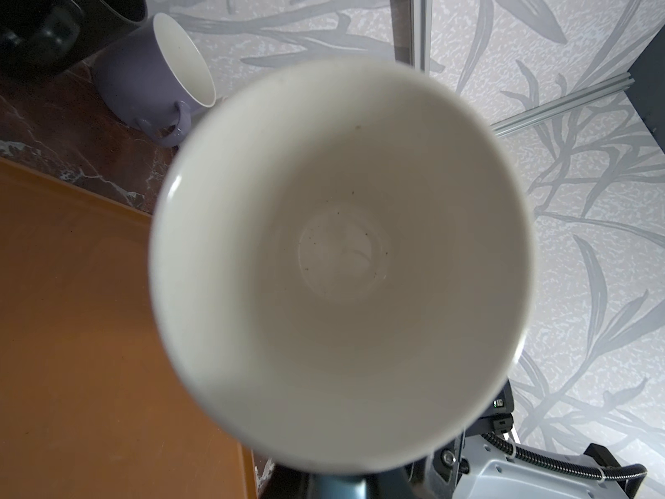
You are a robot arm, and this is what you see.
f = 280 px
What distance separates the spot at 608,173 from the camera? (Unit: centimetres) Around 71.0 centimetres.
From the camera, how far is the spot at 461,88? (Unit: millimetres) Around 643 millimetres.
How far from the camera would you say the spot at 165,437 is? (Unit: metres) Around 0.253 metres.
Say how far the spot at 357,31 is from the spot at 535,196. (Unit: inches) Around 24.4 inches.
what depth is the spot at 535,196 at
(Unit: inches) Around 29.6 inches.
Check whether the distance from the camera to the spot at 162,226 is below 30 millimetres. No.
